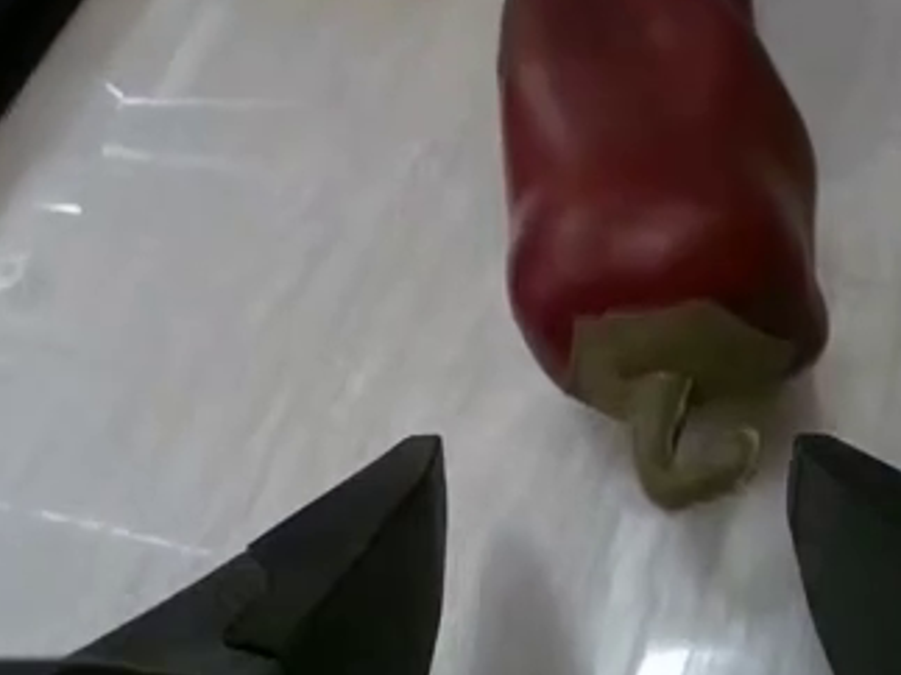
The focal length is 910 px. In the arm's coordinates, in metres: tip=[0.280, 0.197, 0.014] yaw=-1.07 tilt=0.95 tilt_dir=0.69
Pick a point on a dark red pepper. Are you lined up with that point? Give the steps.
Dark red pepper: at (651, 177)
Where the gripper would land, going straight down: (639, 529)
Gap right in the picture ≈ 0.010 m
Gap up in the picture ≈ 0.028 m
Picture right, in the arm's axes = (cos(yaw), sin(yaw)) = (cos(-1.07), sin(-1.07)) = (0.480, -0.877)
Picture up, in the arm's axes = (-sin(yaw), cos(yaw)) = (0.877, 0.480)
Move = gap right × picture right + gap up × picture up = 0.010 × (0.480, -0.877) + 0.028 × (0.877, 0.480) = (0.029, 0.005) m
Target = tip + move = (0.280, 0.197) + (0.029, 0.005) = (0.309, 0.202) m
Distance to move = √(0.029² + 0.005²) = 0.029 m
Lined up (within 0.02 m)? 0.029 ≥ 0.02, so no
